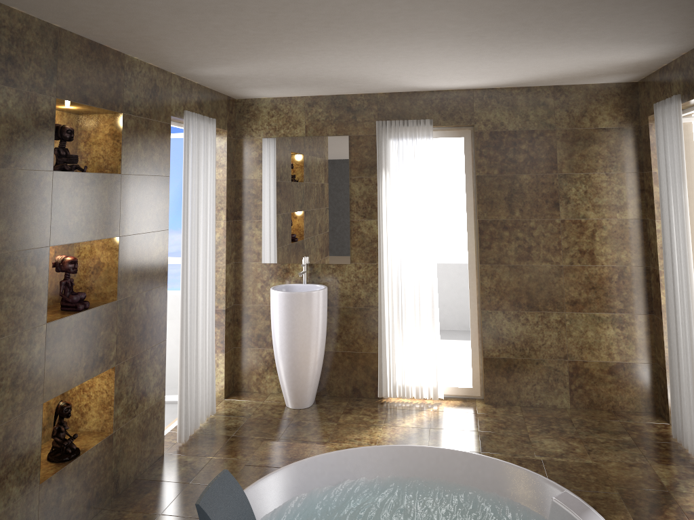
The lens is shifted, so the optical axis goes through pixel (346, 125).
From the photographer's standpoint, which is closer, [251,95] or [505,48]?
[505,48]

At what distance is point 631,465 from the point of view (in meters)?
3.54

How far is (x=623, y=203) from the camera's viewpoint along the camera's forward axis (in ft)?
14.9

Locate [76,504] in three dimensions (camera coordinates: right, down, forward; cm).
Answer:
(-134, 189, 292)

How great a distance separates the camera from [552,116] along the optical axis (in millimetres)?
4711

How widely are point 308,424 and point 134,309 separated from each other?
63.9 inches

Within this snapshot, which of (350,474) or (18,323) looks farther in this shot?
(350,474)

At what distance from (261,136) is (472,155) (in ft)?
5.98

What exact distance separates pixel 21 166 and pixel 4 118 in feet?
0.76

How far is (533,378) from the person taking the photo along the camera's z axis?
14.9 ft

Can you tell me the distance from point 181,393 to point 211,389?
0.51 metres

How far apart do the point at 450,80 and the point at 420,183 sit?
0.92 meters

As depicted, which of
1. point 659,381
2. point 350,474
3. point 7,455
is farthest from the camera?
point 659,381

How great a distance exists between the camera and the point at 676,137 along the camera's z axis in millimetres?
3759

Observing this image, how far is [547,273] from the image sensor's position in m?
4.59

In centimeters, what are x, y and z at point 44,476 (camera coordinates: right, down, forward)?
(-142, 165, 275)

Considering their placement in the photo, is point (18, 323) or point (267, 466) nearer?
point (18, 323)

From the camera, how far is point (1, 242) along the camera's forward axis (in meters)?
2.49

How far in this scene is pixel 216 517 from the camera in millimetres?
2559

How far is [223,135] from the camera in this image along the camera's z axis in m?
5.00

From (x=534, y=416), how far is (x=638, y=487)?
1079mm

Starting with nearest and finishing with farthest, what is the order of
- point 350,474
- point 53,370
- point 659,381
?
point 53,370, point 350,474, point 659,381

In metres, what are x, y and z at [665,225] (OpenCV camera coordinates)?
(2.15, 0.68, 3.96)
